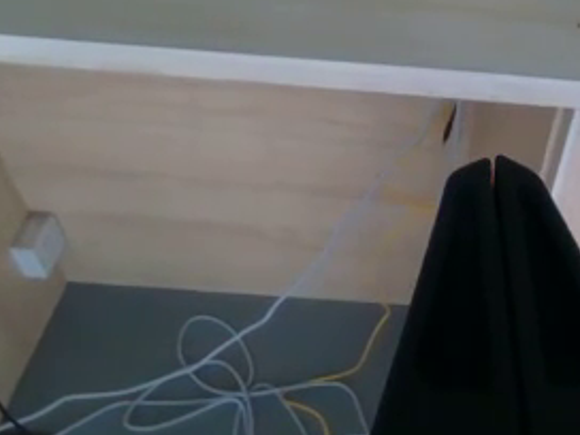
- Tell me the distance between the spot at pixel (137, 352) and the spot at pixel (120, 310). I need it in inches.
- Looks like 3.9 in.
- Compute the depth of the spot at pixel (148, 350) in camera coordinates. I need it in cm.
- About 138.5 cm from the camera.
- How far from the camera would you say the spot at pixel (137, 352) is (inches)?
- Around 54.6 in.
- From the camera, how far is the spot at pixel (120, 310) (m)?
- Maybe 1.442 m.
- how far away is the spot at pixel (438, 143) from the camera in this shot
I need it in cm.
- 105.9 cm, roughly.
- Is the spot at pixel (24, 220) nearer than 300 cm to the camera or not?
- Yes.
